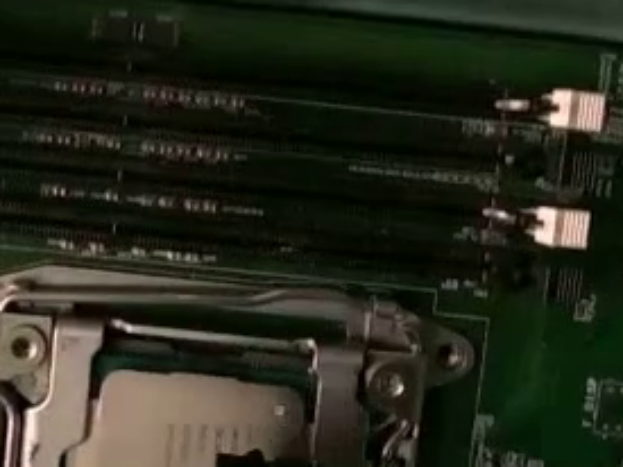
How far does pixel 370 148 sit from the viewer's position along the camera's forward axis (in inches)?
6.77

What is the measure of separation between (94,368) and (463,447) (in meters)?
0.074

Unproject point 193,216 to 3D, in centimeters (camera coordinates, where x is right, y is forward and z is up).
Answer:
(-2.3, 17.1, 0.3)

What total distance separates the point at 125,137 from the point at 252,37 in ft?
0.101

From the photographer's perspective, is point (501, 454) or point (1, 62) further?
point (501, 454)

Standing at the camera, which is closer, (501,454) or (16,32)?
(16,32)

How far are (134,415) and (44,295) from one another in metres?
0.028

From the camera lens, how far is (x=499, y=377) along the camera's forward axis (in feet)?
0.603

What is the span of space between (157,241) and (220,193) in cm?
1.5

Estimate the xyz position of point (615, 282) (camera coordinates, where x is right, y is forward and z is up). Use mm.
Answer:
(59, 183, -9)

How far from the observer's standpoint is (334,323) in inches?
6.93

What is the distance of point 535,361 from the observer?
0.184 m

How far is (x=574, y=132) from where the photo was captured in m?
0.163

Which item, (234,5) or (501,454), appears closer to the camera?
(234,5)

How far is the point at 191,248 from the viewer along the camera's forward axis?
0.563 ft

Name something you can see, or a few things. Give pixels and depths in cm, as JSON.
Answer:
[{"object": "cpu cover", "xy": [171, 309], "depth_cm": 17.2}]

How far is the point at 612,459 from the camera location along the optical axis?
7.43 inches

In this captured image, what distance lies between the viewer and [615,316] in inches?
7.26
